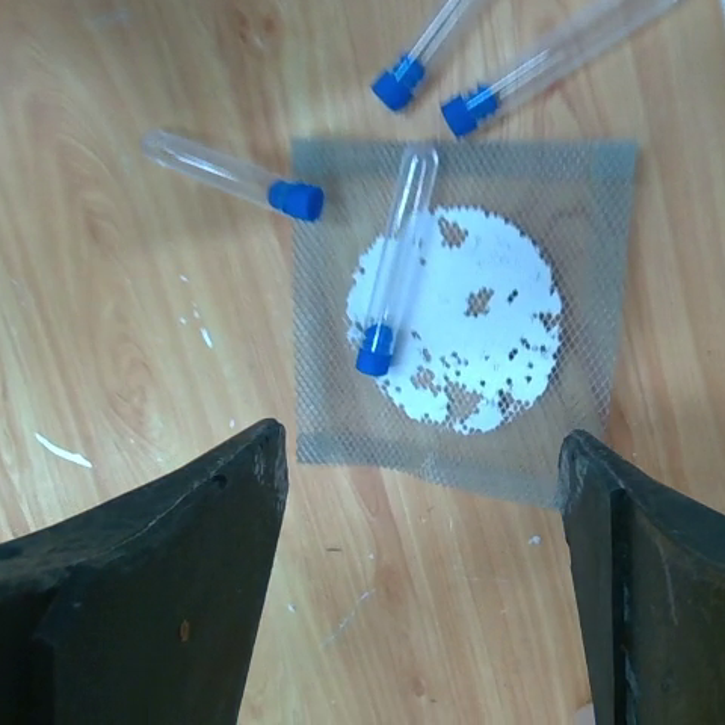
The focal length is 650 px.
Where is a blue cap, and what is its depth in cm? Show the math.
Position in the image: (295, 197)
Edges: (268, 194), (321, 205)
Span in the image = √((321 − 268)² + (205 − 194)²) = 54 px
Real span ≈ 1.9 cm
Depth = focal length × real span ÷ span in the image = 650 × 1.9 ÷ 54 = 22.9 cm
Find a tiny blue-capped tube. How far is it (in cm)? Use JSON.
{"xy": [233, 174], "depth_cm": 25.4}
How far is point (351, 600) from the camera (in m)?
0.28
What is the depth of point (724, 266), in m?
0.21
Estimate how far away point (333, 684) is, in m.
0.30
